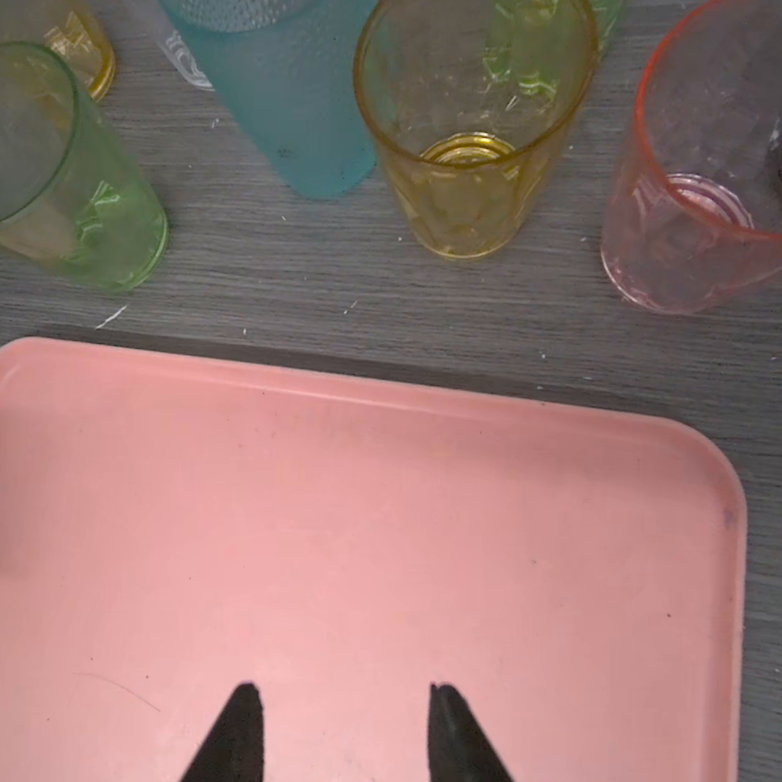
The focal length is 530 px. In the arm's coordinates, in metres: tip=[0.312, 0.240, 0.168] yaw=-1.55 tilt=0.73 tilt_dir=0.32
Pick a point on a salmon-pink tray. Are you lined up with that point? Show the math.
Salmon-pink tray: at (204, 526)
Going straight down, the gripper lands at: (431, 605)
Gap right in the image ≈ -0.112 m
Gap up in the image ≈ 0.034 m
Image right, in the arm's axes = (cos(yaw), sin(yaw)) = (cos(-1.55), sin(-1.55)) = (0.021, -1.000)
Image up, in the arm's axes = (-sin(yaw), cos(yaw)) = (1.000, 0.021)
Move = gap right · image right + gap up · image up = -0.112 · (0.021, -1.000) + 0.034 · (1.000, 0.021) = (0.032, 0.113) m
Target = tip + move = (0.312, 0.240) + (0.032, 0.113) = (0.344, 0.353) m
Distance to move = √(0.032² + 0.113²) = 0.117 m
Lined up (within 0.02 m)? 0.117 ≥ 0.02, so no
